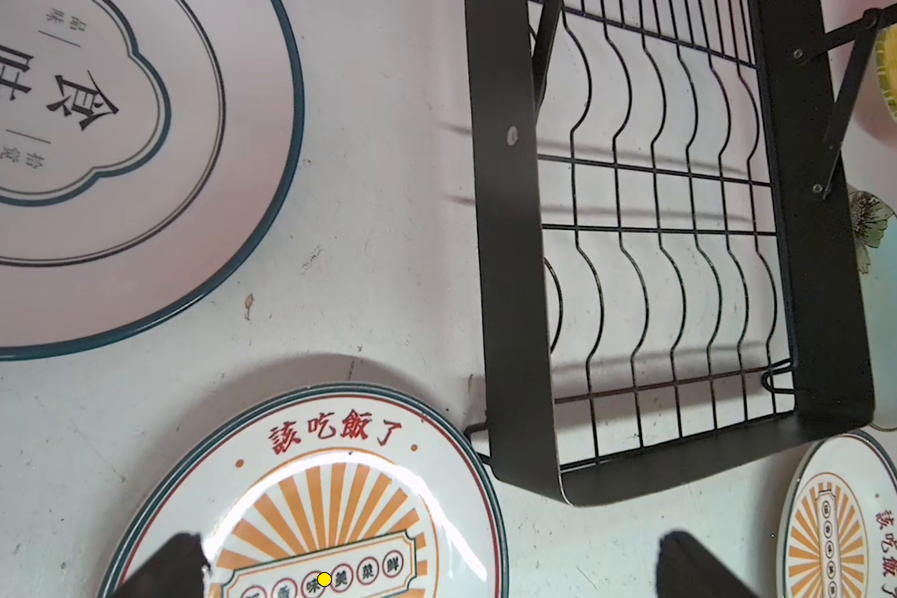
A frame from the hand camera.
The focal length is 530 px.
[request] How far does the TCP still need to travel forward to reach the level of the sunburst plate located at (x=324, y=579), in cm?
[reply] 9.1 centimetres
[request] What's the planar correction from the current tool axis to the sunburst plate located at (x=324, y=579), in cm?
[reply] Left 4.6 centimetres; down 13.4 centimetres
